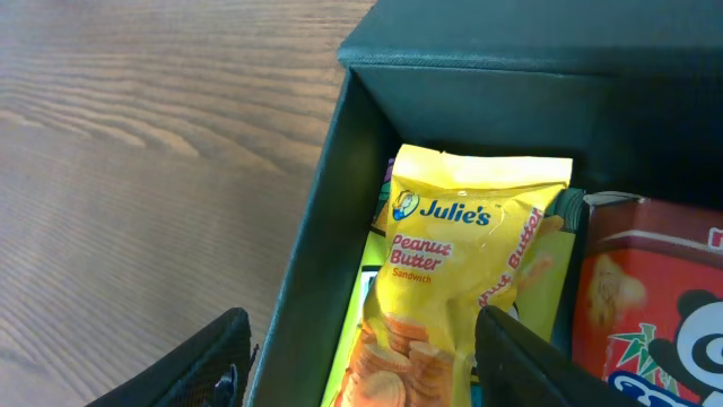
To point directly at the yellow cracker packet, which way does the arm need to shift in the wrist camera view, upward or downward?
Up.

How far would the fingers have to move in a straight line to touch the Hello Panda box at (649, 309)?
About 8.3 cm.

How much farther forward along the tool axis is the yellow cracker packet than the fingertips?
About 4.2 cm.

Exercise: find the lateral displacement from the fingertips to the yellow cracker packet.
3.8 cm to the right.

